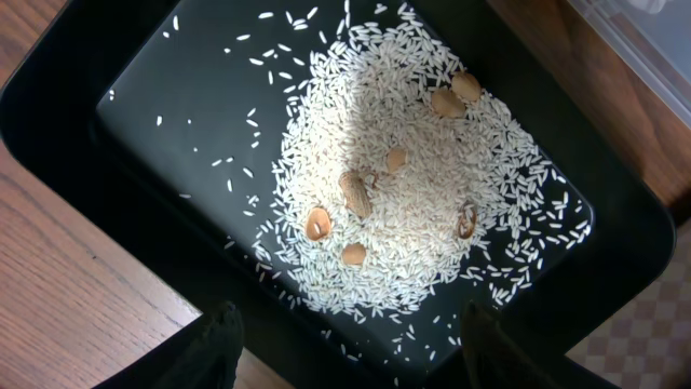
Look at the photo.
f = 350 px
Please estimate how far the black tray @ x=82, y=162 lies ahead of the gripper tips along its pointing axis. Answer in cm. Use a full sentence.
Depth-wise, along the approach, the black tray @ x=82, y=162 lies in front of the fingers by 9.4 cm.

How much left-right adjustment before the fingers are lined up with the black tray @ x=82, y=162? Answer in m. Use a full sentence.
The lateral move that lines the hand up with the black tray @ x=82, y=162 is 0.134 m left.

